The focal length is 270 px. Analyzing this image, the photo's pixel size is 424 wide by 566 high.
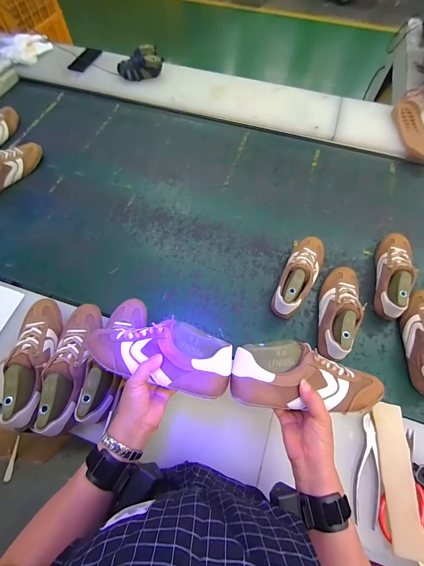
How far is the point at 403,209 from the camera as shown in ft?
2.872

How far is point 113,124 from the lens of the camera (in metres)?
1.045

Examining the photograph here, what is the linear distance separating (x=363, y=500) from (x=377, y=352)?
31.8cm

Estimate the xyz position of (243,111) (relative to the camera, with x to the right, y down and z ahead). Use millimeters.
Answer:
(122, -653, 1016)

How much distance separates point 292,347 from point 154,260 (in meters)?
0.482

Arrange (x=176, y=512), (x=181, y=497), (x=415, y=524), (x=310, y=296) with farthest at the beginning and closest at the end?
(x=310, y=296)
(x=415, y=524)
(x=181, y=497)
(x=176, y=512)

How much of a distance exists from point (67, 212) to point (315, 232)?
30.51 inches

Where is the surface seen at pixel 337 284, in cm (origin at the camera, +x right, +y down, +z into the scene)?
(32.8, 0.5, 69.1)

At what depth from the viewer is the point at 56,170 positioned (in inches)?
36.24

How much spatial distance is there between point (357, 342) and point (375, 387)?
267 millimetres

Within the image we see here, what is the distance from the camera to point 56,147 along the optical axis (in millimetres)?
956

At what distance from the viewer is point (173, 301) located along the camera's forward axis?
71.1cm

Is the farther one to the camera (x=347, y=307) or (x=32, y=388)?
(x=347, y=307)

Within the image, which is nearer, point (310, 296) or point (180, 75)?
point (310, 296)

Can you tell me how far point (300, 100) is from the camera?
1016 mm

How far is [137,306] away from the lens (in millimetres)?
610

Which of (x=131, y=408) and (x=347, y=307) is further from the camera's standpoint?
(x=347, y=307)

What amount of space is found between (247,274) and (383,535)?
58.3 centimetres

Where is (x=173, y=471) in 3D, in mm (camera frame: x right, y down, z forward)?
(-62, 307, 433)

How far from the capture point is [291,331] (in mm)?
684

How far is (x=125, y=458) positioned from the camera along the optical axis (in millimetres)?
356

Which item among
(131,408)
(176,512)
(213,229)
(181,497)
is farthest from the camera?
(213,229)

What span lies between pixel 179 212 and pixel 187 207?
0.032 metres
